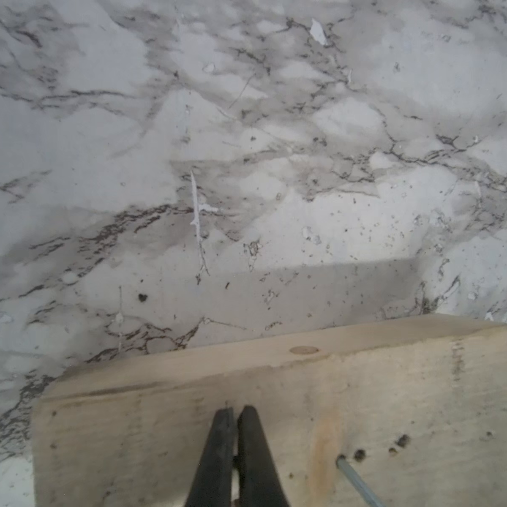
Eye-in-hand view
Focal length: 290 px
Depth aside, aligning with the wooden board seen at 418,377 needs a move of 7 cm to the right and 1 cm up.
